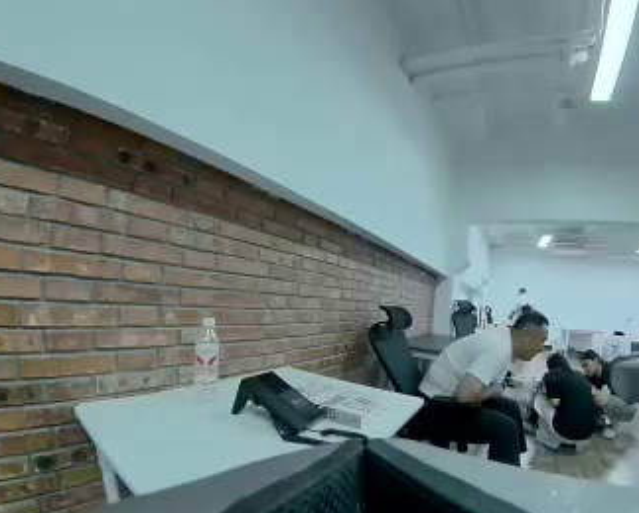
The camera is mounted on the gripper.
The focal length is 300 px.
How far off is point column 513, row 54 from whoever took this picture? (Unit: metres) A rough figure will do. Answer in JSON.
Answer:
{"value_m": 1.6}
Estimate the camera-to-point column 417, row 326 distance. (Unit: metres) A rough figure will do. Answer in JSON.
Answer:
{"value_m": 2.7}
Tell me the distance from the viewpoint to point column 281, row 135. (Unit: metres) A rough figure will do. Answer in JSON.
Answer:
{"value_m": 1.0}
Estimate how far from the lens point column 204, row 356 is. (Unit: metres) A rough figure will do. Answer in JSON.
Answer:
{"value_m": 0.7}
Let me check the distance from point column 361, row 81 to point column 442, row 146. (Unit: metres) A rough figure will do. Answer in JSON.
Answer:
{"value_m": 1.8}
